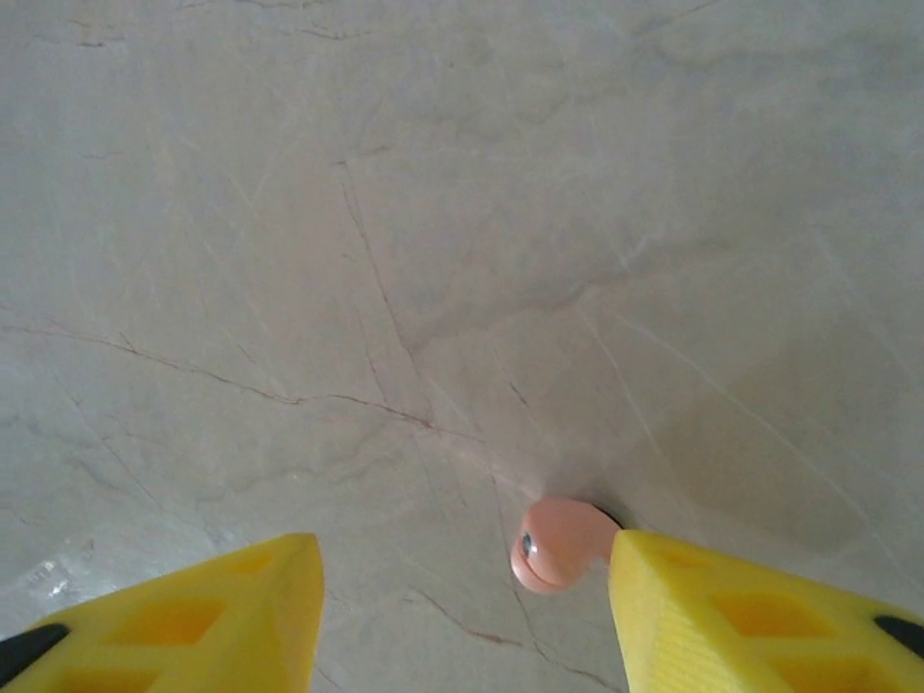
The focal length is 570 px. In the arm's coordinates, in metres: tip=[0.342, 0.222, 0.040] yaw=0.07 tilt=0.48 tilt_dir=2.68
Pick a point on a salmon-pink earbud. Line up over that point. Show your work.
Salmon-pink earbud: pixel (566, 533)
Spot straight below the gripper: (519, 488)
Gap right in the picture: about 0.012 m
Gap up in the picture: about -0.005 m
Picture right, in the arm's axes = (cos(yaw), sin(yaw)) = (cos(0.07), sin(0.07)) = (0.998, 0.070)
Picture up, in the arm's axes = (-sin(yaw), cos(yaw)) = (-0.070, 0.998)
Move = gap right * picture right + gap up * picture up = 0.012 * (0.998, 0.070) + (-0.005) * (-0.070, 0.998) = (0.012, -0.004) m
New position = tip + move = (0.342, 0.222) + (0.012, -0.004) = (0.354, 0.218) m
Distance to move = sqrt(0.012^2 + (-0.004)^2) = 0.013 m
Lined up already (within 0.02 m)? 0.013 < 0.02, so yes
